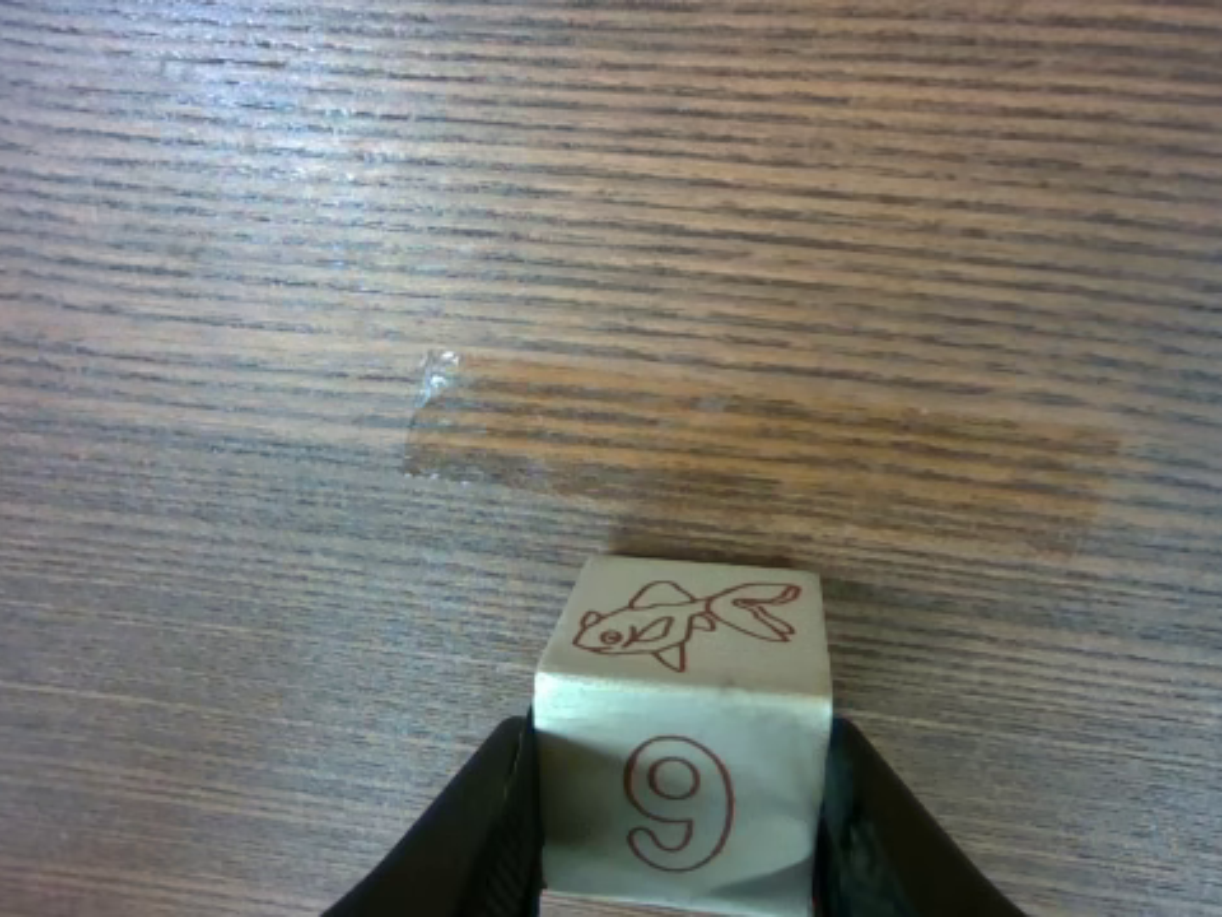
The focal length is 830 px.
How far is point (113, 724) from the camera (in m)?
0.132
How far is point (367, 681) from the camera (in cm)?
12.5
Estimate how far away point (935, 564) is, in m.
0.110
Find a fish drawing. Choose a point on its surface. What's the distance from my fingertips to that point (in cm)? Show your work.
Where the fingertips would meet: pixel (680, 759), depth ~ 9.5 cm
Fish drawing: pixel (653, 625), depth ~ 9.3 cm
Forward = object depth - fingertip depth = 9.3 - 9.5 = -0.2 cm
Right of the fingertips ~ -0.3 cm
Down from the fingertips ~ -1.6 cm
Straight-line distance = sqrt(forward**2 + right**2 + down**2) = sqrt((-0.2)**2 + (-0.3)**2 + (-1.6)**2) = 1.6 cm
